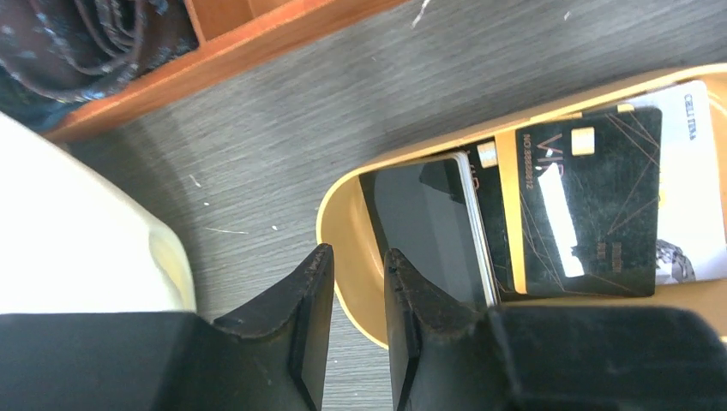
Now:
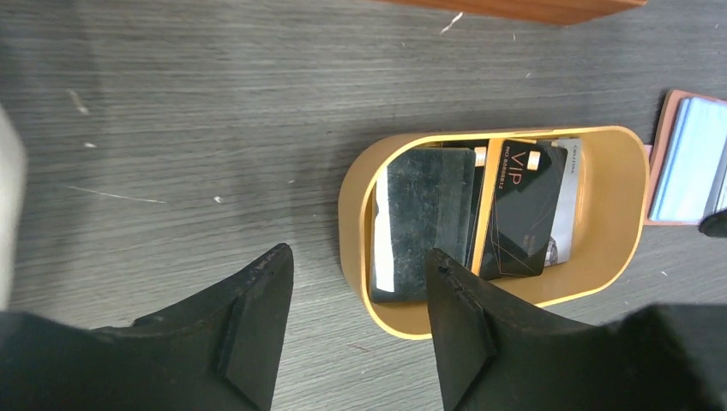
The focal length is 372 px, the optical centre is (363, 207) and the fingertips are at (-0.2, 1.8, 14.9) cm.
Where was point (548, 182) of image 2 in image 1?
[624, 165]
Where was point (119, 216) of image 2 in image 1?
[230, 243]
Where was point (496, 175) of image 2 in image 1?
[518, 172]
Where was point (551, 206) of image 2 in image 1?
[645, 198]
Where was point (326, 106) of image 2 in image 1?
[323, 142]
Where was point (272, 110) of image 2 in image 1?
[286, 156]
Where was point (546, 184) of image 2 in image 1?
[620, 168]
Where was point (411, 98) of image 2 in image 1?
[400, 109]
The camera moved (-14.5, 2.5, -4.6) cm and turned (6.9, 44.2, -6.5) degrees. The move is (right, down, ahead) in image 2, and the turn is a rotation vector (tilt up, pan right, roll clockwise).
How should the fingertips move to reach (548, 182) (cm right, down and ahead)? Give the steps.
Match in image 1: (624, 165)
Lens distortion: small
Corrected for the turn = (624, 165) rotated by (-6.9, -44.2, 6.5) degrees = (303, 225)
Disparity in x = 303 − 548 = -245 px
Pixels from centre = 303 − 363 = -60 px
Depth = (focal length × move right − pixels from centre × move ahead) ÷ disparity = (372 × (-14.5) − (-60) × (-4.6)) ÷ (-245) = (-5394 − 276) ÷ (-245) = -5670 ÷ (-245) = 23.1 cm
Right of the camera = (x − centre x) × depth ÷ focal length = (548 − 363) × 23.1 ÷ 372 = 11.5 cm
Down from the camera = (y − centre y) × depth ÷ focal length = (182 − 207) × 23.1 ÷ 372 = -1.6 cm
Offset = (right, down, depth) − fingertips = (11.5, -1.6, 23.1) − (-0.2, 1.8, 14.9) = (11.7, -3.4, 8.2) cm
Would closing now pinch that exact spot? no
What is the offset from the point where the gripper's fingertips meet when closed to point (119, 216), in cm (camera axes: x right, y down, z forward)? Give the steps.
Match in image 1: (230, 243)
Lens distortion: small
Corrected for the turn = (230, 243) rotated by (-6.9, -44.2, 6.5) degrees = (-430, 298)
Disparity in x = -430 − 119 = -549 px
Pixels from centre = -430 − 363 = -793 px
Depth = (focal length × move right − pixels from centre × move ahead) ÷ disparity = (372 × (-14.5) − (-793) × (-4.6)) ÷ (-549) = (-5394 − 3647.8) ÷ (-549) = -9041.8 ÷ (-549) = 16.5 cm
Right of the camera = (x − centre x) × depth ÷ focal length = (119 − 363) × 16.5 ÷ 372 = -10.8 cm
Down from the camera = (y − centre y) × depth ÷ focal length = (216 − 207) × 16.5 ÷ 372 = 0.4 cm
Offset = (right, down, depth) − fingertips = (-10.8, 0.4, 16.5) − (-0.2, 1.8, 14.9) = (-10.6, -1.4, 1.6) cm
Would closing now pinch that exact spot? no
